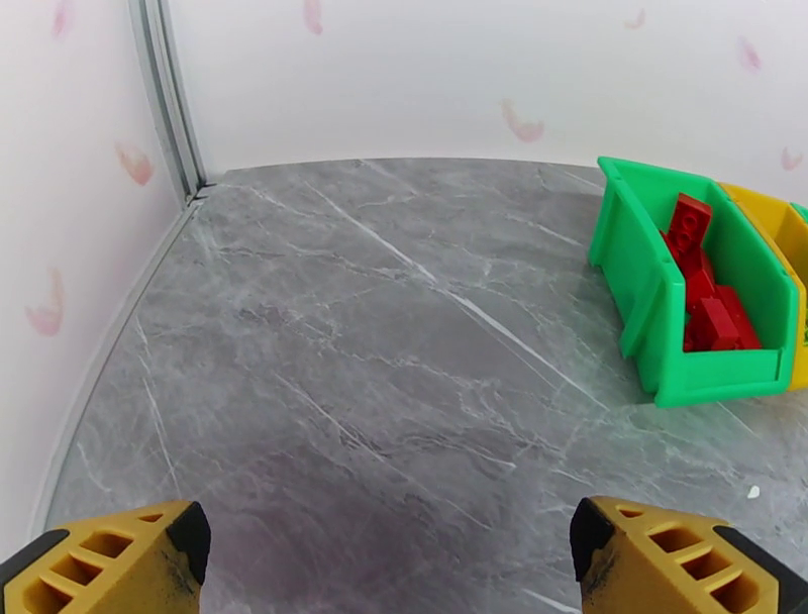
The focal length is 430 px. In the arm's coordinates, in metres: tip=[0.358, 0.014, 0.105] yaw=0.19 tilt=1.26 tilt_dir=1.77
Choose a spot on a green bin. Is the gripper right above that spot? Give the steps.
Green bin: at (640, 272)
Going straight down, the gripper lands at: (404, 586)
Gap right in the image: about 0.151 m
Gap up in the image: about 0.151 m
Image right, in the arm's axes = (cos(yaw), sin(yaw)) = (cos(0.19), sin(0.19)) = (0.982, 0.189)
Image up, in the arm's axes = (-sin(yaw), cos(yaw)) = (-0.189, 0.982)
Move = gap right * image right + gap up * image up = 0.151 * (0.982, 0.189) + 0.151 * (-0.189, 0.982) = (0.120, 0.177) m
New position = tip + move = (0.358, 0.014) + (0.120, 0.177) = (0.478, 0.191) m
Length of the move = sqrt(0.120^2 + 0.177^2) = 0.214 m
Lined up (within 0.02 m)? 0.214 >= 0.02, so no
